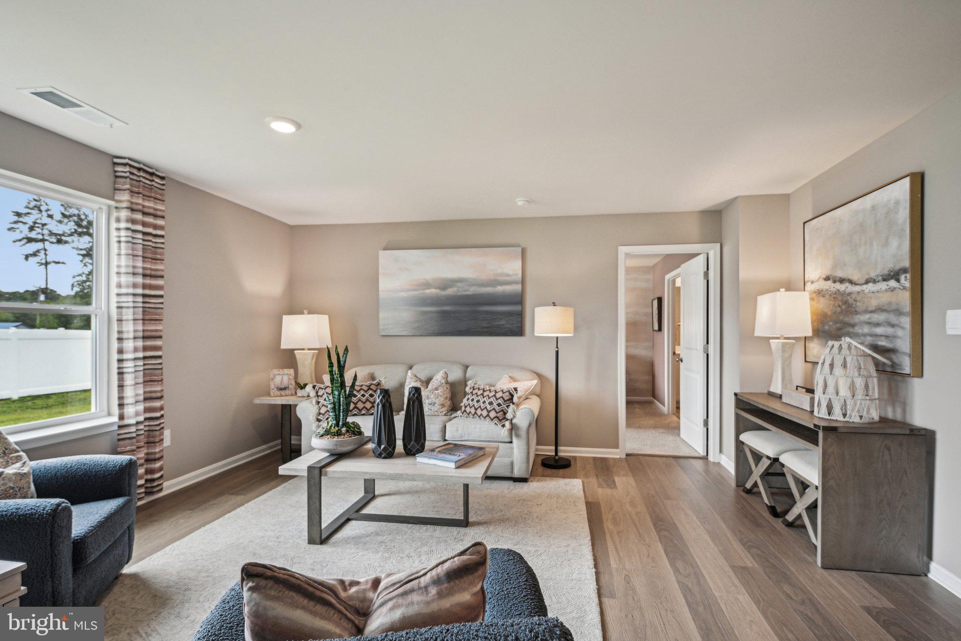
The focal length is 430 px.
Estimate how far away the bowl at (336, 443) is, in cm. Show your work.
Endpoints: (311, 441), (369, 439)
Physical span ≈ 39.8 cm
Apparent span = √((369 - 311)² + (441 - 439)²) = 58 px
Depth = focal length · physical span / apparent span = 430 · 39.8 / 58 = 295.1 cm
